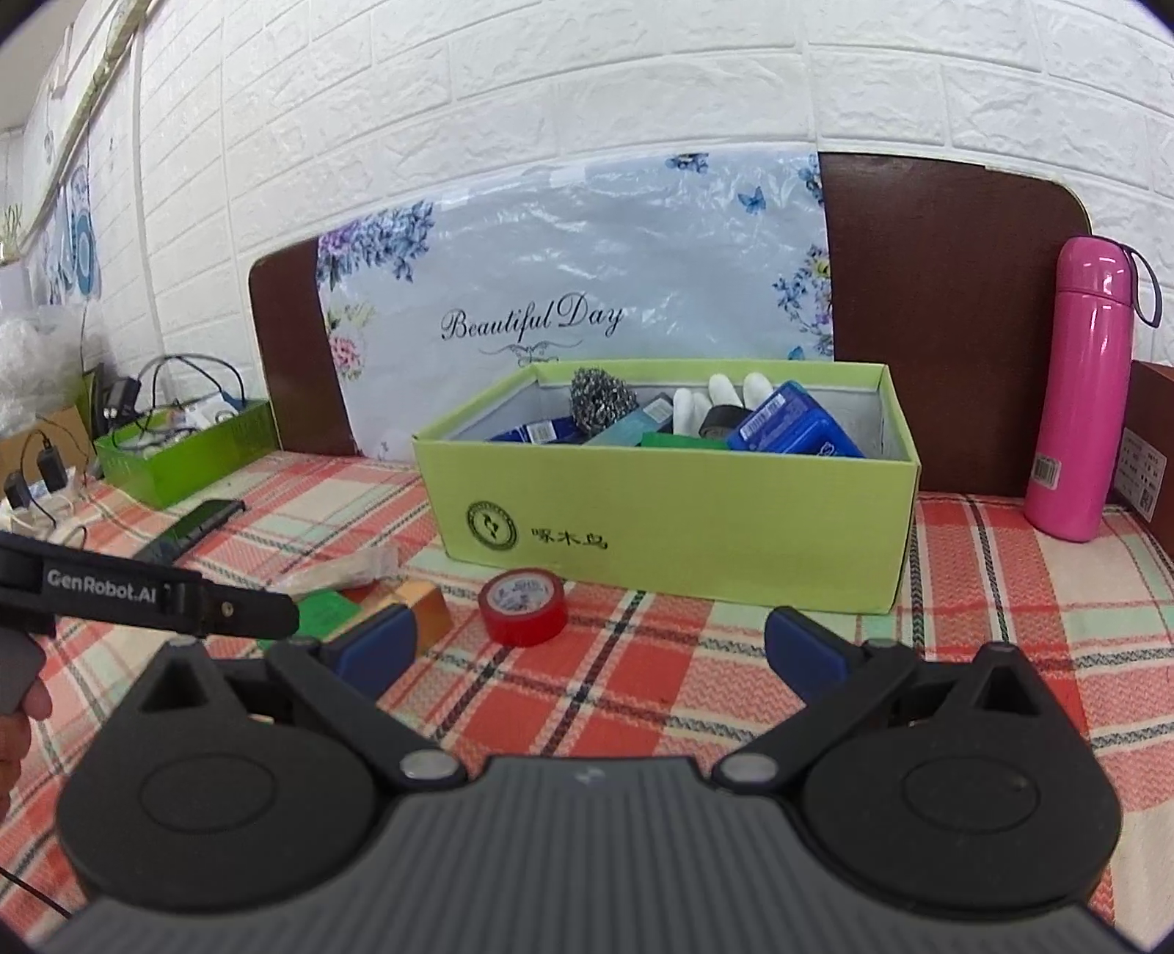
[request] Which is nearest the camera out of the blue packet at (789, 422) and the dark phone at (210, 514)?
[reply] blue packet
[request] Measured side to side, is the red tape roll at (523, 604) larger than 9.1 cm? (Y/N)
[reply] N
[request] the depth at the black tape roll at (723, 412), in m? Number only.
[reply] 0.359
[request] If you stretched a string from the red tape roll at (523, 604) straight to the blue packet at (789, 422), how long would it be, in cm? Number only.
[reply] 16.6
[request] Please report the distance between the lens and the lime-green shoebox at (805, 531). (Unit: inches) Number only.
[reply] 9.7
